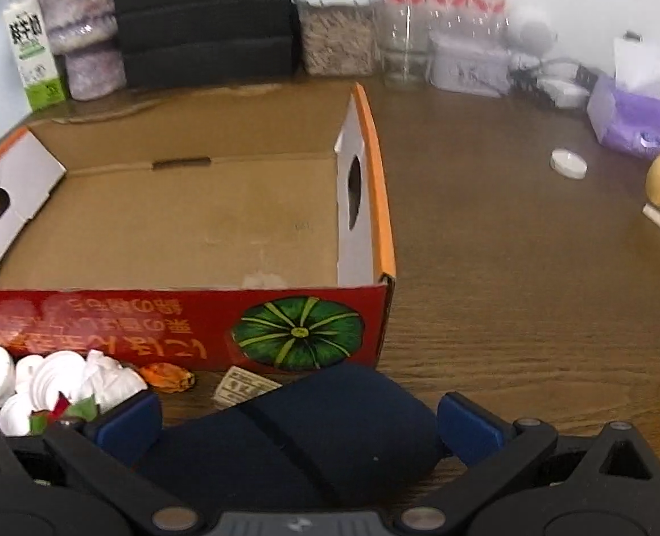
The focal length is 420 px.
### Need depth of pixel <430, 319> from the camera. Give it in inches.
9.6 in

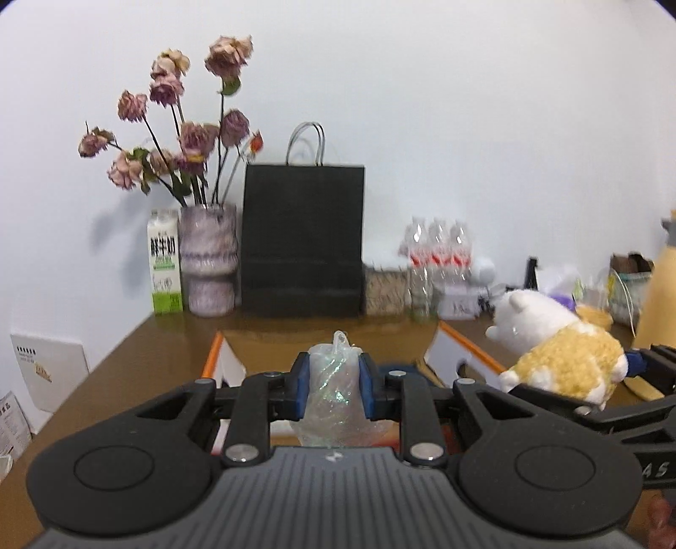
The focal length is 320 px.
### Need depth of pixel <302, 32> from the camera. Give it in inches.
24.1 in

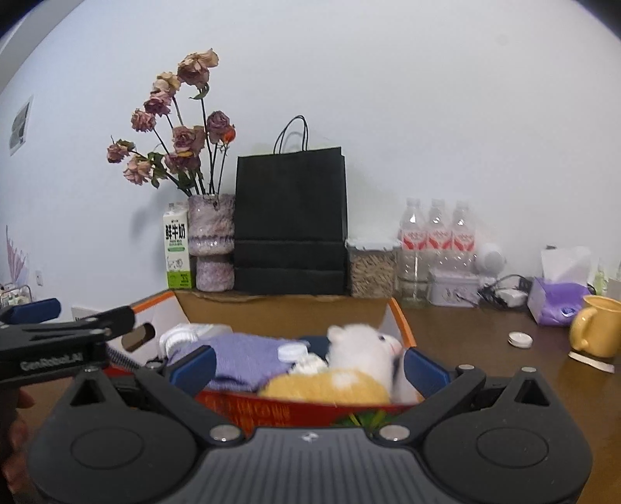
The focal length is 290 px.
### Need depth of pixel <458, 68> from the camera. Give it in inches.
21.0 in

